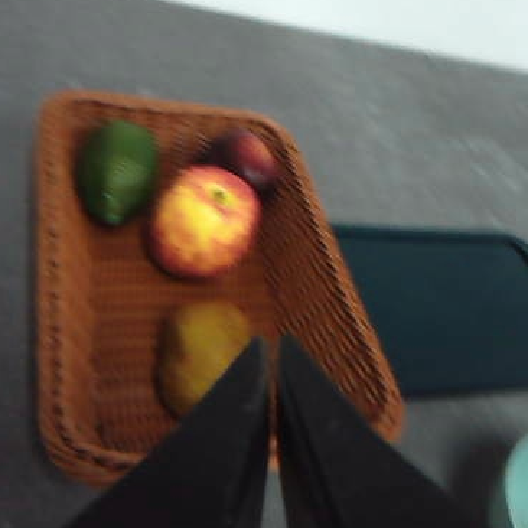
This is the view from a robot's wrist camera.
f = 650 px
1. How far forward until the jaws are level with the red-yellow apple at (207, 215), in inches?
10.8 inches.
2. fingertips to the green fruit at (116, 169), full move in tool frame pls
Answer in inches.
Left 4.2 inches; down 2.5 inches; forward 12.2 inches.
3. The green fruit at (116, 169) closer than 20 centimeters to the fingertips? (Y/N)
N.
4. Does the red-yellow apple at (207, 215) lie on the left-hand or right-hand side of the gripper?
Left.
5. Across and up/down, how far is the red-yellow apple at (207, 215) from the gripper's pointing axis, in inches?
Left 1.7 inches; down 3.3 inches.
